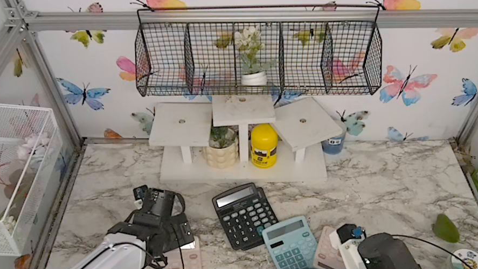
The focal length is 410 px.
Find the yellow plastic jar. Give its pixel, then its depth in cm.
(264, 138), 107.2 cm
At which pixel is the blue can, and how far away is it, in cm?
(334, 145), 116.9 cm
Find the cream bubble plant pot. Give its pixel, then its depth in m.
(222, 151), 1.093 m
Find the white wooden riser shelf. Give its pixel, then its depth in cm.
(182, 132), 104.2 cm
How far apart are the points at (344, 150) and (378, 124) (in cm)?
12.2
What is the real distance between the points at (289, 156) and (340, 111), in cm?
19.9
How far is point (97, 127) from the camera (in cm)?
123.2
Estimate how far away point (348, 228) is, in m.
0.723
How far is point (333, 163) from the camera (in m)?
1.184
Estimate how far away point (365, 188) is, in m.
1.123
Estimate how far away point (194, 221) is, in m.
1.055
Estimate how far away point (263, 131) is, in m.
1.064
